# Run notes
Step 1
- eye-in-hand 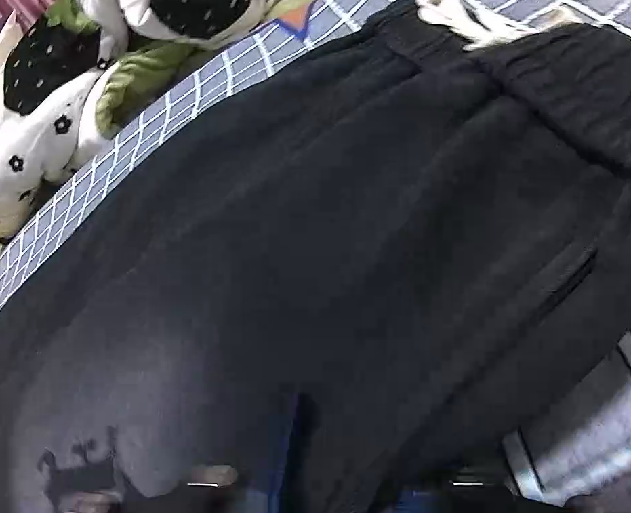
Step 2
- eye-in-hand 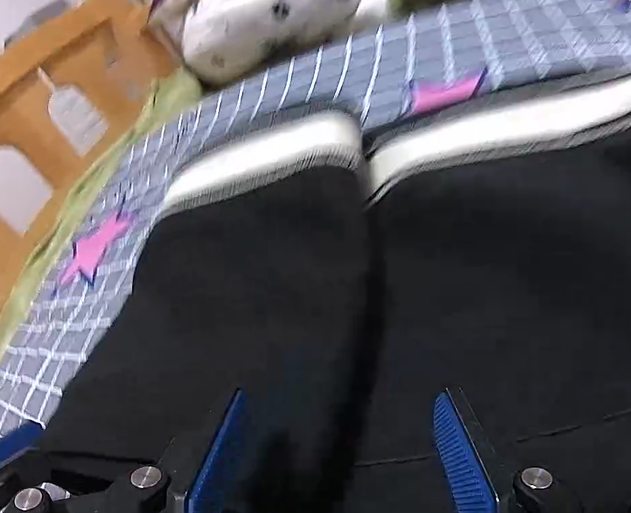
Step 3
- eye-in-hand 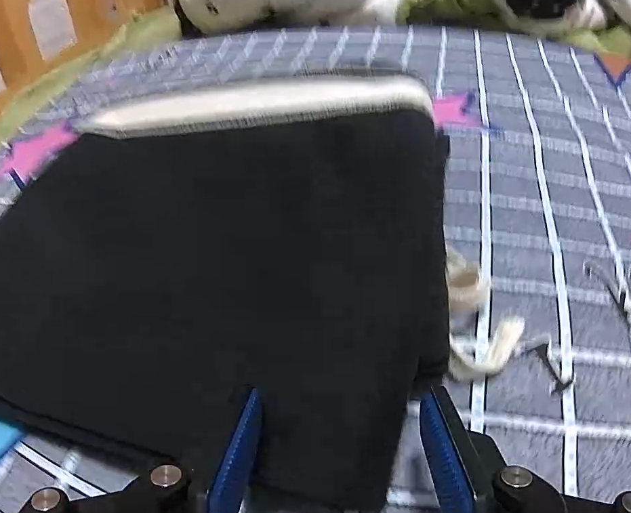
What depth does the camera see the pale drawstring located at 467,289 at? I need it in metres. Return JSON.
{"estimate_m": 0.193}
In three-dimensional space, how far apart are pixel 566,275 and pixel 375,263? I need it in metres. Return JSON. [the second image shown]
{"estimate_m": 0.089}
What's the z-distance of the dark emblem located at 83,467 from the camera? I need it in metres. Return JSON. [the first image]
{"estimate_m": 0.135}
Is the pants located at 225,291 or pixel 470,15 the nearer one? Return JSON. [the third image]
{"estimate": "pants located at 225,291"}
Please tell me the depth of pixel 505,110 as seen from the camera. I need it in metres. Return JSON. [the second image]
{"estimate_m": 0.223}
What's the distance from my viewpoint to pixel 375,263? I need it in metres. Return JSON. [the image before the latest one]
{"estimate_m": 0.198}
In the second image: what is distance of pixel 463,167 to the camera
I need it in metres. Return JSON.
{"estimate_m": 0.209}
